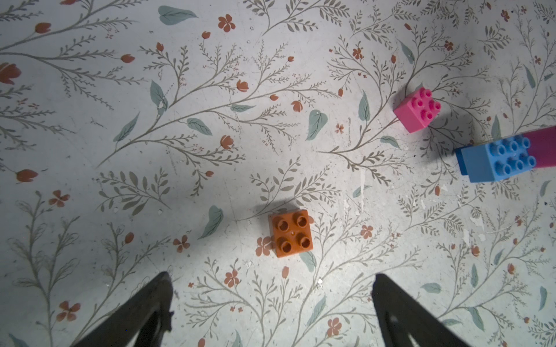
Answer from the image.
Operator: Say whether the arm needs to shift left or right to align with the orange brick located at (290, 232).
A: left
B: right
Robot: B
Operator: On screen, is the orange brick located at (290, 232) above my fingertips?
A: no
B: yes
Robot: B
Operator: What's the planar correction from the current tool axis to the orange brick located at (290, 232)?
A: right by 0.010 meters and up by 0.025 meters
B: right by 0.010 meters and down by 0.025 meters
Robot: B
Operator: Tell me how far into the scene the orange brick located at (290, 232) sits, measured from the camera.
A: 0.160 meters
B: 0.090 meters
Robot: A
